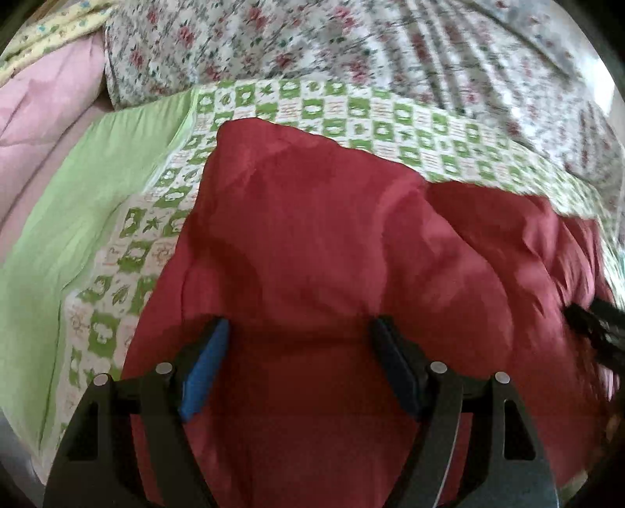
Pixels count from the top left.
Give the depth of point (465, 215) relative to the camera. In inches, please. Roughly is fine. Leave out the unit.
6
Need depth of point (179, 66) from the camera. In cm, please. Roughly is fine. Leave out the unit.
32
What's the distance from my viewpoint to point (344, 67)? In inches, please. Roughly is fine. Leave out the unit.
13
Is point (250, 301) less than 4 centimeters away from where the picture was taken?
no
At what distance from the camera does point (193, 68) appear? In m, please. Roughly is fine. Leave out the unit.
0.33
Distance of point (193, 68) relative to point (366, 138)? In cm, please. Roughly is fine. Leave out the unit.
37
